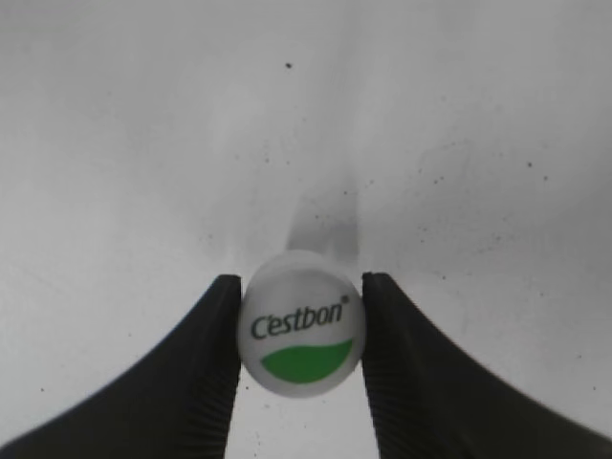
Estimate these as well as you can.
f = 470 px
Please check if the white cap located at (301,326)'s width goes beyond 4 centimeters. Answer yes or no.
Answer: no
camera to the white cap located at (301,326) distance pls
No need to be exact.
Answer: approx. 0.10 meters
